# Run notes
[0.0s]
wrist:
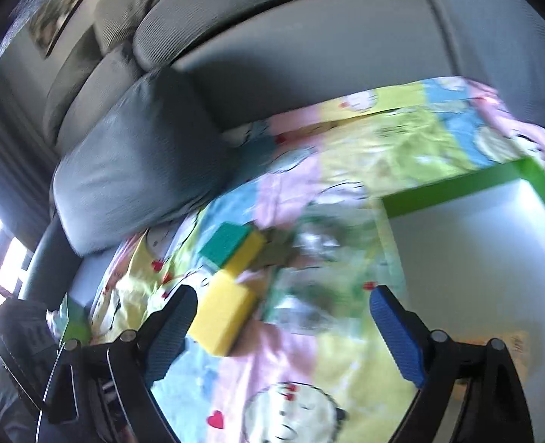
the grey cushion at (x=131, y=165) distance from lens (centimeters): 41.9
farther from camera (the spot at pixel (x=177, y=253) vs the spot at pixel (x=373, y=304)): spot at pixel (x=177, y=253)
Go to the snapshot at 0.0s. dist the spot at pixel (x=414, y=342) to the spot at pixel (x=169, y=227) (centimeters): 55.7
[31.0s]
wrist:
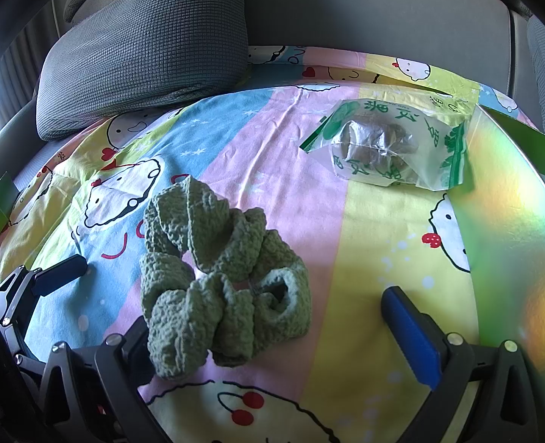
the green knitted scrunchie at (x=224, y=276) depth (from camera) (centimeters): 8.3
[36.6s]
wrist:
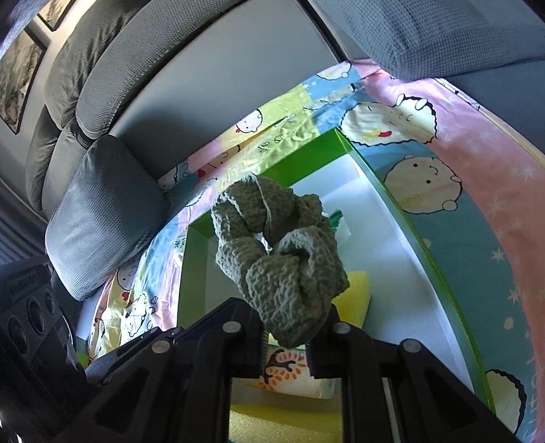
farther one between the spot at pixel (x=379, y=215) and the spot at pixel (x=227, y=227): spot at pixel (x=379, y=215)
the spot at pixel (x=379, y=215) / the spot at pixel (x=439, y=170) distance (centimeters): 9.0
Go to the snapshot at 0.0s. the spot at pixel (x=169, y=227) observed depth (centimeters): 53.1
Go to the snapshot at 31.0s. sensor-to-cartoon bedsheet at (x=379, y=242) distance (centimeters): 12.4
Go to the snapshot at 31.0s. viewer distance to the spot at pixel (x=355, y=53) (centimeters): 34.3
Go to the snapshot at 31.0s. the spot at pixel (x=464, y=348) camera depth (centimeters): 5.0
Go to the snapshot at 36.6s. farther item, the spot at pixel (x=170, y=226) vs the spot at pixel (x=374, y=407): spot at pixel (x=170, y=226)
